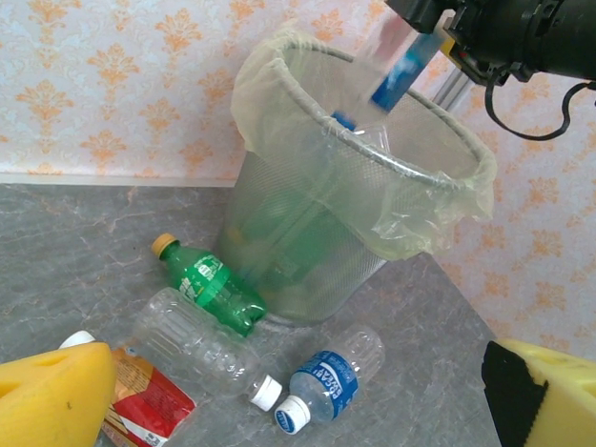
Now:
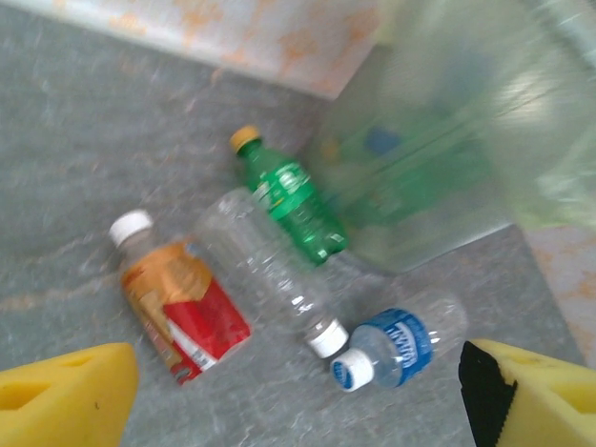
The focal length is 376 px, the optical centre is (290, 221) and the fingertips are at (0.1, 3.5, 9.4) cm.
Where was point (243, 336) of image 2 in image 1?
[188, 411]
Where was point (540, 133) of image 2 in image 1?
[360, 199]
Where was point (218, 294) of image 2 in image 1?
[161, 381]
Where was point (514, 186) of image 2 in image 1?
[363, 235]
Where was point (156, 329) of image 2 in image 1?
[112, 427]
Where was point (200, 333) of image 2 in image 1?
[149, 418]
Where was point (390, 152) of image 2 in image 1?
[276, 228]
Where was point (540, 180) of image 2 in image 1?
[375, 229]
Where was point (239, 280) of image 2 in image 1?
[181, 365]
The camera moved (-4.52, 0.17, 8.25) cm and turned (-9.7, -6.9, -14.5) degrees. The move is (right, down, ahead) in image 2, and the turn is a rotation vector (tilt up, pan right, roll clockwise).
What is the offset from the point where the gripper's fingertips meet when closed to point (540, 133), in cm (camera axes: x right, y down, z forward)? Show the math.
Same point in image 1: (360, 199)
Lens distortion: small
With the camera's turn undone = (360, 199) rotated by (9.7, 6.9, 14.5) degrees = (422, 158)
Parallax in x = 422 - 540 = -118 px
Pixels from centre = 422 - 290 = 132 px
Depth = (focal length × move right - pixels from centre × move ahead) / parallax = (376 × (-4.52) - 132 × 8.25) / (-118) = (-1699.52 - 1089) / (-118) = -2788.52 / (-118) = 23.6 cm
Right of the camera = (x - centre x) × depth / focal length = (540 - 290) × 23.6 / 376 = 15.7 cm
Down from the camera = (y - centre y) × depth / focal length = (133 - 221) × 23.6 / 376 = -5.5 cm
From the fingertips = (right, down, depth) - fingertips = (15.7, -5.5, 23.6) - (0.1, 3.5, 9.4) = (15.6, -9.0, 14.2) cm
If I closed now, would that point be between the fingertips? no
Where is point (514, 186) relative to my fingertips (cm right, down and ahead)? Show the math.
Same point in image 1: (363, 235)
Lens distortion: small
With the camera's turn undone = (363, 235) rotated by (9.7, 6.9, 14.5) degrees = (413, 196)
Parallax in x = 413 - 514 = -101 px
Pixels from centre = 413 - 290 = 123 px
Depth = (focal length × move right - pixels from centre × move ahead) / parallax = (376 × (-4.52) - 123 × 8.25) / (-101) = (-1699.52 - 1014.75) / (-101) = -2714.27 / (-101) = 26.9 cm
Right of the camera ≈ 16.2 cm
Down from the camera ≈ -2.6 cm
From the fingertips = (right, down, depth) - fingertips = (16.2, -2.6, 26.9) - (0.1, 3.5, 9.4) = (16.1, -6.1, 17.5) cm
If I closed now, would that point be between the fingertips? no
